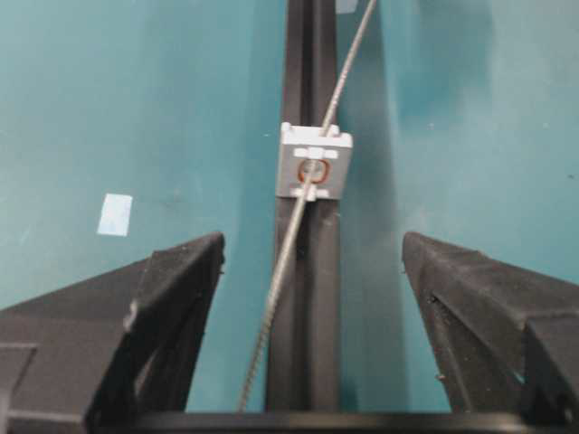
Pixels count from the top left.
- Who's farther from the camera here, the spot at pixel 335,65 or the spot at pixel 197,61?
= spot at pixel 197,61
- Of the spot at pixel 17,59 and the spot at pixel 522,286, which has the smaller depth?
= spot at pixel 522,286
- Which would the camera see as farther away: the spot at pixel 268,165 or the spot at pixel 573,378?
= spot at pixel 268,165
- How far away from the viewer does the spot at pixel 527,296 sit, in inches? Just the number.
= 3.9
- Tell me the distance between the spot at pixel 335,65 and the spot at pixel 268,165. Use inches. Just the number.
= 1.9
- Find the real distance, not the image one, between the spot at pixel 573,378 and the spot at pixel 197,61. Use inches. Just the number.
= 8.7
